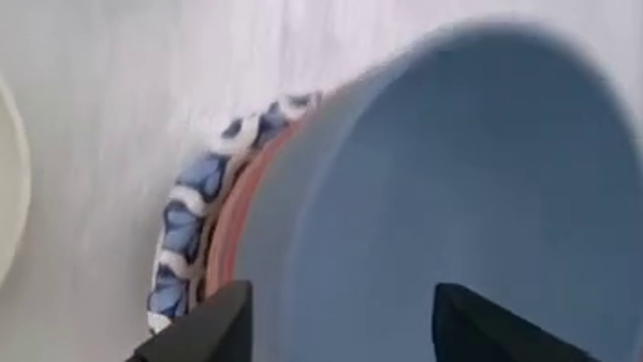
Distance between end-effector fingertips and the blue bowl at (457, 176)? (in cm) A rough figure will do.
About 14cm.
